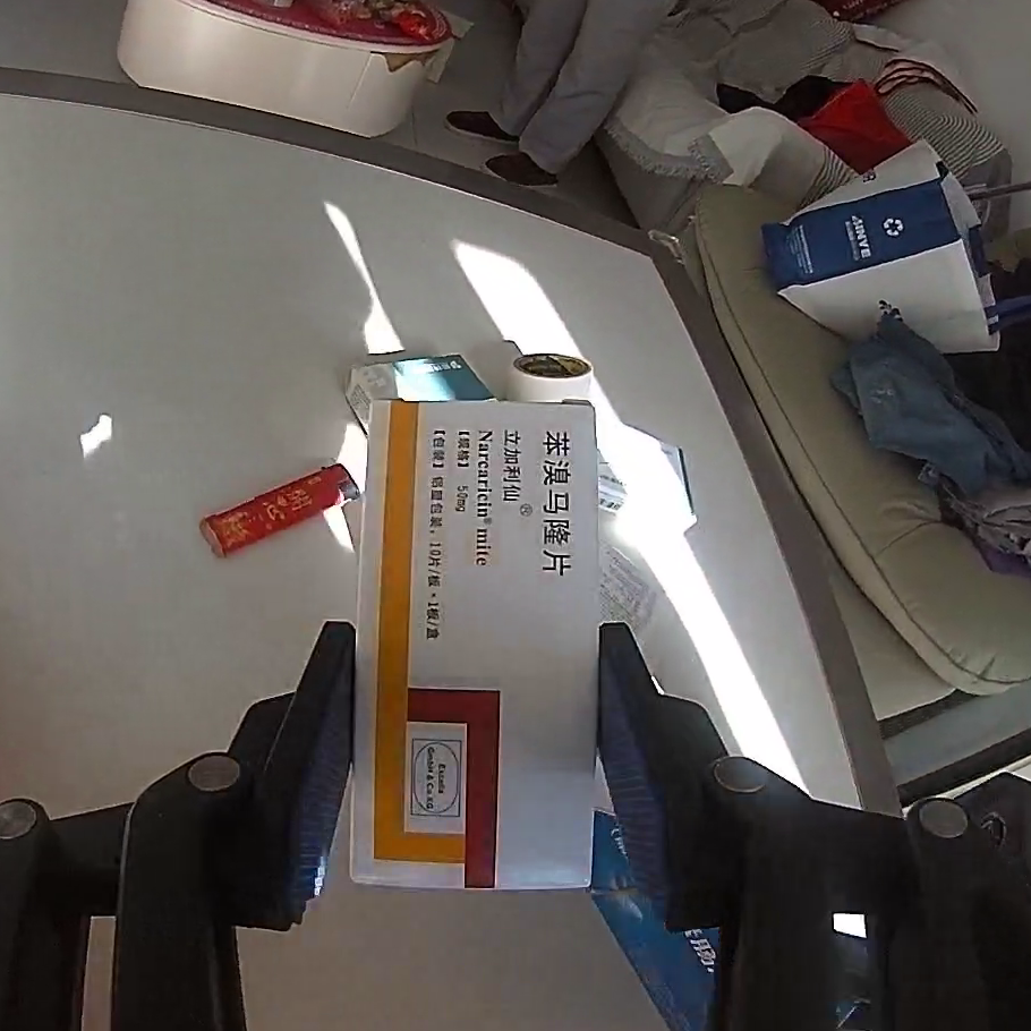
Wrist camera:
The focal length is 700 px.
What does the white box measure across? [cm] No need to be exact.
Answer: 4 cm
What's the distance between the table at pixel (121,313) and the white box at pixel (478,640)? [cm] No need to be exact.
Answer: 30 cm
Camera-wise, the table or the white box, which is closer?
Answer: the white box
